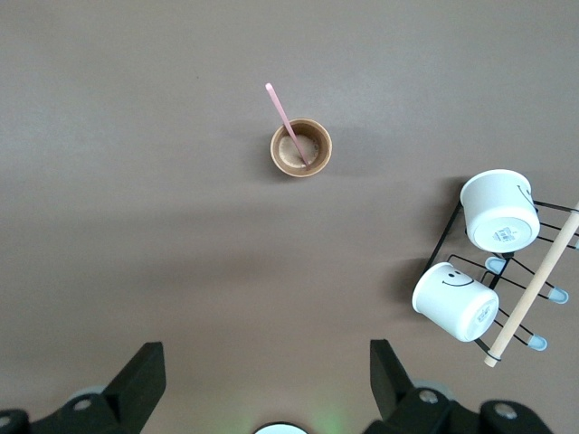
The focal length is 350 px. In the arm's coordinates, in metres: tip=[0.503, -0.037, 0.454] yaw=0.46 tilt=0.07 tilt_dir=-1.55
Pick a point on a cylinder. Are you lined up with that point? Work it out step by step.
Cylinder: pixel (301, 149)
Spot straight below the gripper: (290, 206)
Offset right in the image ≈ 0.020 m
Offset up in the image ≈ 0.097 m
Image right, in the arm's axes = (cos(yaw), sin(yaw)) = (cos(0.46), sin(0.46)) = (0.896, 0.444)
Image up, in the arm's axes = (-sin(yaw), cos(yaw)) = (-0.444, 0.896)
Move = offset right × image right + offset up × image up = 0.020 × (0.896, 0.444) + 0.097 × (-0.444, 0.896) = (-0.025, 0.096) m
Target = tip + move = (0.503, -0.037) + (-0.025, 0.096) = (0.478, 0.059) m
Distance to move = √((-0.025)² + 0.096²) = 0.099 m
Lined up (within 0.02 m)? 0.099 ≥ 0.02, so no
